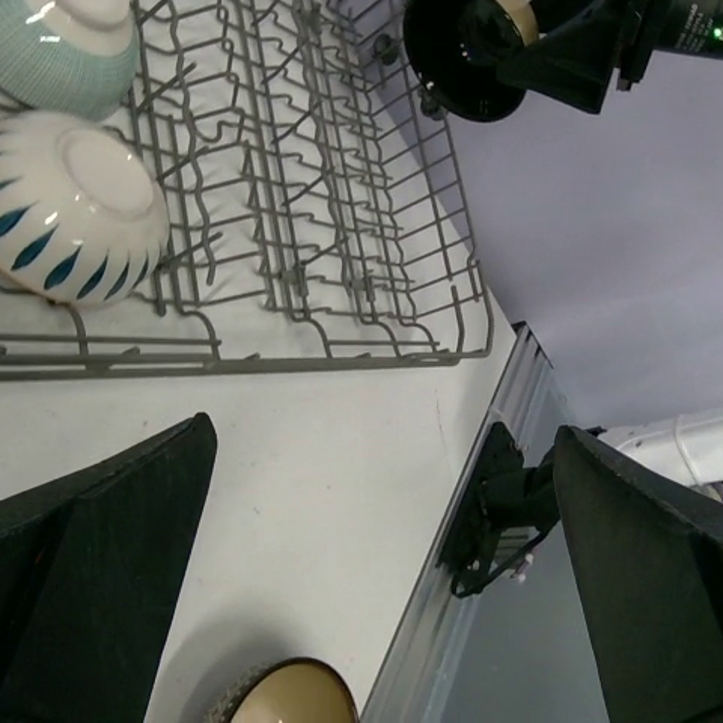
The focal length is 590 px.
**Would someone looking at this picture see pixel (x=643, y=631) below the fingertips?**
Yes.

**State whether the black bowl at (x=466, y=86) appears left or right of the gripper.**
Right.

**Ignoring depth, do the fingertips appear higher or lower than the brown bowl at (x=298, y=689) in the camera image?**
Higher.

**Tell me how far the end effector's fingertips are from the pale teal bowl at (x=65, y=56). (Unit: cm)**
33.2 cm.

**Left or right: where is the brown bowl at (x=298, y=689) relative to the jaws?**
Left.

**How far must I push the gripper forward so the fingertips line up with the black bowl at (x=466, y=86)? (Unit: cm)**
38.5 cm.

